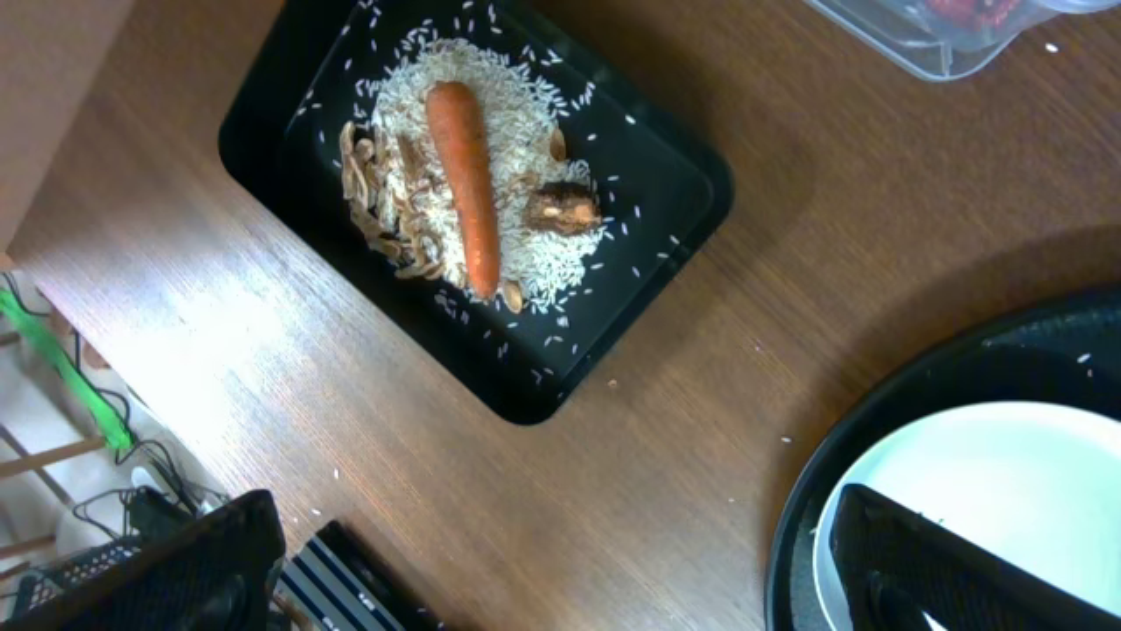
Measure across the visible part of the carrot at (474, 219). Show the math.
Real span ≈ 12.4 cm
Edges: (447, 82), (490, 295)
Apparent span = √((490 - 447)² + (295 - 82)²) = 217 px
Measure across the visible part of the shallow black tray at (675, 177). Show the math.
Real span ≈ 19.6 cm
Edges: (354, 283), (570, 40)
Apparent span = √((570 - 354)² + (283 - 40)²) = 325 px
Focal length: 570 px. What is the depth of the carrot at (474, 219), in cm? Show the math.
Distance = focal length × real span / apparent span = 570 × 12.4 / 217 = 32.6 cm
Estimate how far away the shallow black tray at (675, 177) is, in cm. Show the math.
Distance = focal length × real span / apparent span = 570 × 19.6 / 325 = 34.4 cm
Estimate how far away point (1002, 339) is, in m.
0.29
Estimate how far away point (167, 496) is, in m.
1.64
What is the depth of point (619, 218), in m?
0.34
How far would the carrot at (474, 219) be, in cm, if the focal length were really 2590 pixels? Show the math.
Distance = focal length × real span / apparent span = 2590 × 12.4 / 217 = 148.0 cm
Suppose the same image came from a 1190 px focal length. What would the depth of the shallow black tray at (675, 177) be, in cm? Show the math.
Distance = focal length × real span / apparent span = 1190 × 19.6 / 325 = 71.8 cm
